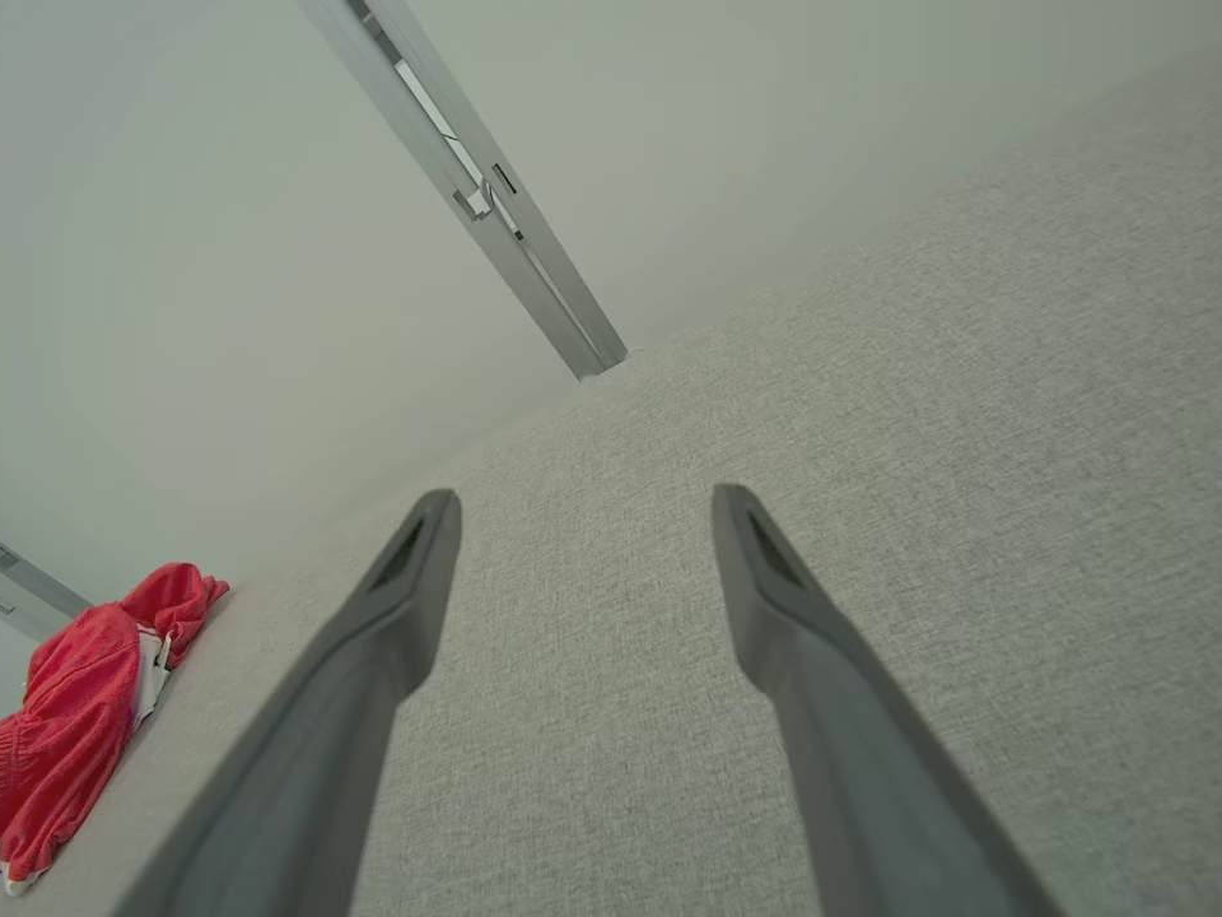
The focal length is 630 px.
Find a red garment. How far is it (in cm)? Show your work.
Pixel: (84, 715)
Endpoints: (24, 690), (123, 751)
Apparent size = √((123 − 24)² + (751 − 690)²) = 116 px
Real size ≈ 8.8 cm
Depth = focal length × real size ÷ apparent size = 630 × 8.8 ÷ 116 = 47.8 cm
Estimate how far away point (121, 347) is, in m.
0.803
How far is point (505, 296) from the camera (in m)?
0.745
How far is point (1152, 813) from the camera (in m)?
0.137
